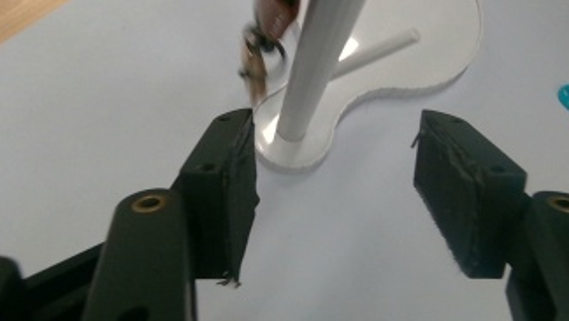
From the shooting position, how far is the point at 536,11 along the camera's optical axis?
0.34 meters

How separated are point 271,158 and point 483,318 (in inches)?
7.06

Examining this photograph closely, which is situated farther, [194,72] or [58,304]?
[194,72]

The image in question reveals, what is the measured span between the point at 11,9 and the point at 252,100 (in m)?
0.20

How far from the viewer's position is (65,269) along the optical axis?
7.3 cm

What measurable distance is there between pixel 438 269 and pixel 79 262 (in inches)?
9.39

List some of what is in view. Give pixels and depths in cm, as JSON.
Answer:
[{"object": "brown key fob", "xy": [271, 13], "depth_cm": 14.4}, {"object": "pole", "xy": [327, 37], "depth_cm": 14.8}]

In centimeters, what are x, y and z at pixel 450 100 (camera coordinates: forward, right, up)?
(29.6, 13.4, 4.8)

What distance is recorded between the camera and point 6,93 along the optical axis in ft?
0.84

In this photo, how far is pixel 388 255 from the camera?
0.839ft

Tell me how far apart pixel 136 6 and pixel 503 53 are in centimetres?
30.4

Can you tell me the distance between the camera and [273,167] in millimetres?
263

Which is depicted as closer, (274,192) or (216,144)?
(216,144)

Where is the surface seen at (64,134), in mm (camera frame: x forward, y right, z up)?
(253, -140, 17)

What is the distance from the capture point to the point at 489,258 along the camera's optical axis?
0.08 meters

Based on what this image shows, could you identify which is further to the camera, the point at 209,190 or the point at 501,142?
the point at 501,142

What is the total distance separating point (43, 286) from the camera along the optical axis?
70 mm

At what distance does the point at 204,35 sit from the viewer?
0.937ft
